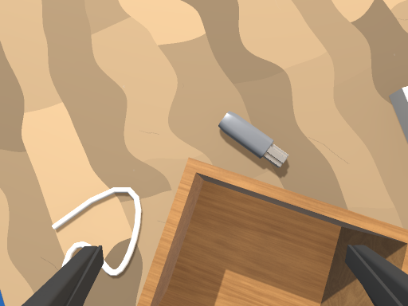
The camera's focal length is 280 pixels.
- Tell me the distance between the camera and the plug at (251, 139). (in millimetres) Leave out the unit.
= 210
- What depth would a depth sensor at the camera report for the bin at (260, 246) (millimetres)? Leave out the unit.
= 207
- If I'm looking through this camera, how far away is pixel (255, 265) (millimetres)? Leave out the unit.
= 206
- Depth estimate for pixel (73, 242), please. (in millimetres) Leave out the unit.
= 218
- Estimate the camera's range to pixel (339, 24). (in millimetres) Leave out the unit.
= 233
